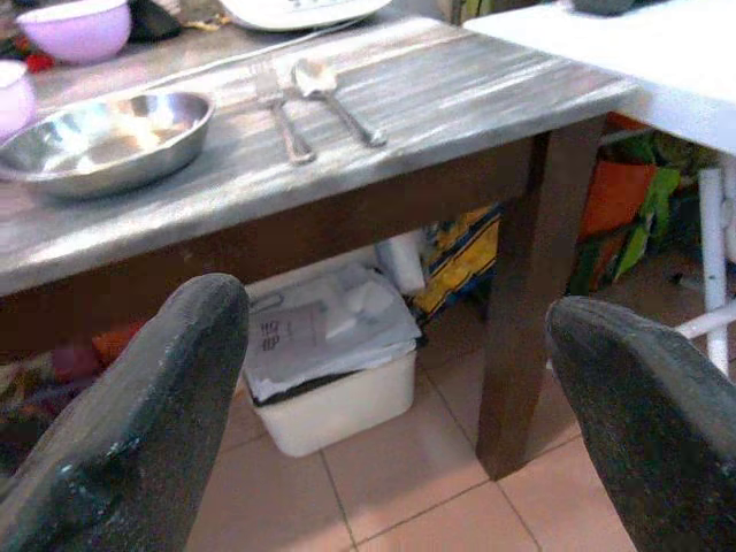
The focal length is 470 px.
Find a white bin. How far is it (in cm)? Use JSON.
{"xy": [317, 419], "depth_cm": 87.1}
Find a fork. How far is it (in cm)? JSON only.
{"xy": [269, 92], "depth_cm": 43.5}
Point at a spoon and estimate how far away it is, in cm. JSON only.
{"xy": [315, 79], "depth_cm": 43.5}
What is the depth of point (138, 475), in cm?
5.8
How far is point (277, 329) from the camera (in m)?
0.853
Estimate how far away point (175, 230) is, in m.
0.295
